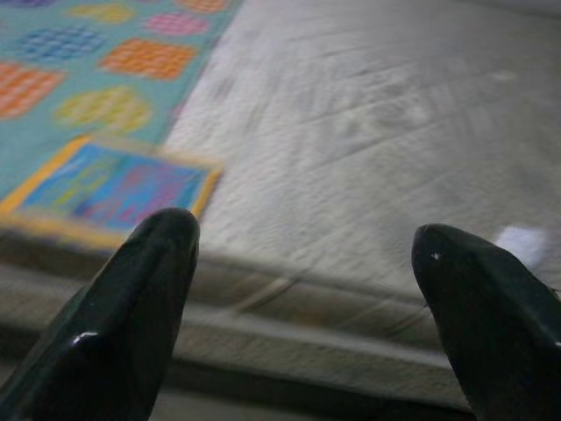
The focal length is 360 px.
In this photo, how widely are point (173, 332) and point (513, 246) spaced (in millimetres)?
389

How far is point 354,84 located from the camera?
0.693m

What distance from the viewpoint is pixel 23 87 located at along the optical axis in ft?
1.707

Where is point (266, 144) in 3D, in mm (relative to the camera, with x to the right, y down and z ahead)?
(-26, -98, 521)

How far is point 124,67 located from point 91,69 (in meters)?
0.050

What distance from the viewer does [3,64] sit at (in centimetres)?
55.0

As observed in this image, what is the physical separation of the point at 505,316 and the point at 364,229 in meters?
0.375

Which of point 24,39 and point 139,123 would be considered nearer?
point 139,123

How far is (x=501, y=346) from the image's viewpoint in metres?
0.065

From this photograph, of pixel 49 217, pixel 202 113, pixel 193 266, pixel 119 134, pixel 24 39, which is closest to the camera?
pixel 193 266

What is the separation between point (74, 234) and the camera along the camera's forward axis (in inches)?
13.76

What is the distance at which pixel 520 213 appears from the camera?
501 millimetres

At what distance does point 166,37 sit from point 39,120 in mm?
334

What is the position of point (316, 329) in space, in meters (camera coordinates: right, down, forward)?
(0.034, 0.128, 0.388)

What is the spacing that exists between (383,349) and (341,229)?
0.141 meters

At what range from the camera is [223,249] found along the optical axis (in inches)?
15.06

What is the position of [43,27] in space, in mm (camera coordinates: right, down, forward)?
(-442, -337, 649)

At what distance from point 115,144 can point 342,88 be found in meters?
0.421

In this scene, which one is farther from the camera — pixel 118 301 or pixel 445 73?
pixel 445 73

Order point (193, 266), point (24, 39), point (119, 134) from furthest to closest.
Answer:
1. point (24, 39)
2. point (119, 134)
3. point (193, 266)

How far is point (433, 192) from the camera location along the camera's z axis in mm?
502

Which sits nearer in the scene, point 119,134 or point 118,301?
point 118,301

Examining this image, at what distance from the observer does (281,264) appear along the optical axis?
1.254 feet
